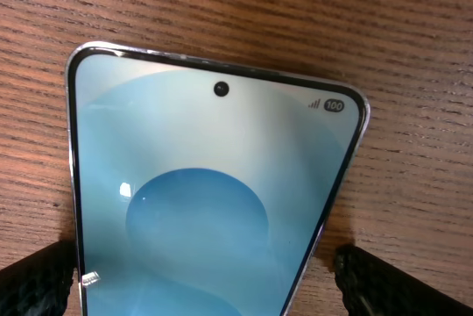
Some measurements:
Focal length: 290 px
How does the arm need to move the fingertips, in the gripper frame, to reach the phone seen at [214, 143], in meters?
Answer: Right: 0.002 meters, up: 0.043 meters, back: 0.003 meters
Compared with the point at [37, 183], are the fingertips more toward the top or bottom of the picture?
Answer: Bottom
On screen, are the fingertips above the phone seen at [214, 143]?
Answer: No
